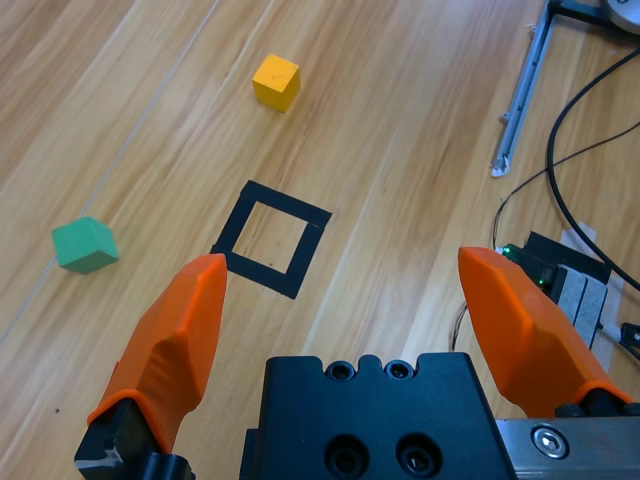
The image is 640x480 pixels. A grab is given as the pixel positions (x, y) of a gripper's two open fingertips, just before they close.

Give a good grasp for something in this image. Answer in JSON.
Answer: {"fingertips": [[78, 290], [105, 210]]}

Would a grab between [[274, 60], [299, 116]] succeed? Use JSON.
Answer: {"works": true}

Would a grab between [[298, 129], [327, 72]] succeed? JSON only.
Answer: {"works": false, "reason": "misses"}

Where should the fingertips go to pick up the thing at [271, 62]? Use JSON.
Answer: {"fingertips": [[245, 84], [302, 112]]}

